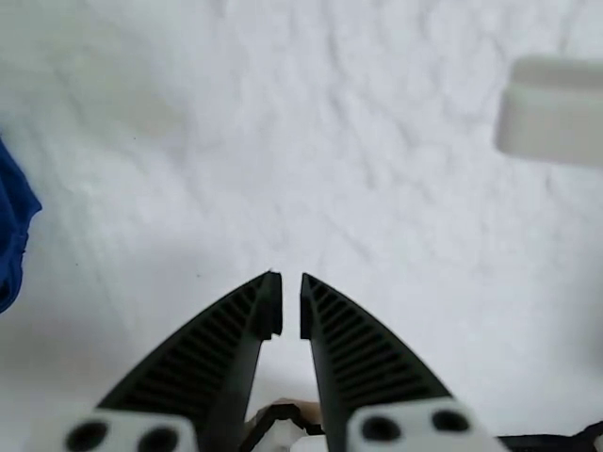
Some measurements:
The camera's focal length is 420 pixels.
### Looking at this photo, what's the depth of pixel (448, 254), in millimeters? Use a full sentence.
Pixel (448, 254) appears at a camera distance of 196 millimeters.

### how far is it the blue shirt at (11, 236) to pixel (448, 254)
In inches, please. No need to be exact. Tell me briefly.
Straight-line distance, the blue shirt at (11, 236) to pixel (448, 254): 7 inches.

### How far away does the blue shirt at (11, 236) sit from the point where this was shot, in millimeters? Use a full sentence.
The camera is separated from the blue shirt at (11, 236) by 166 millimeters.

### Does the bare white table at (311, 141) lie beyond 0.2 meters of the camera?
no

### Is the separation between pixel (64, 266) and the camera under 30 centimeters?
yes

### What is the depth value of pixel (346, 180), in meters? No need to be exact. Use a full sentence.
The camera sees pixel (346, 180) at a depth of 0.17 meters.

